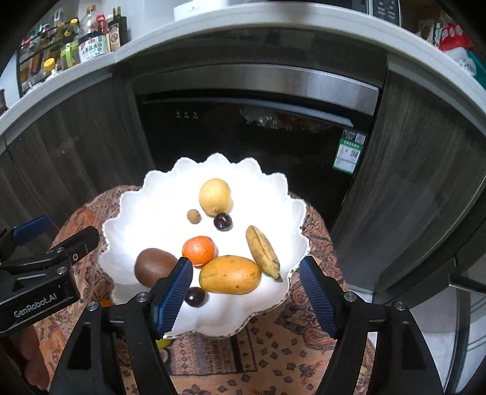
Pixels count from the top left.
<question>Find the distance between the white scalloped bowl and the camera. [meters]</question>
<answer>0.283</answer>
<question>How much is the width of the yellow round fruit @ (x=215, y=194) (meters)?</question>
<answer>0.051</answer>
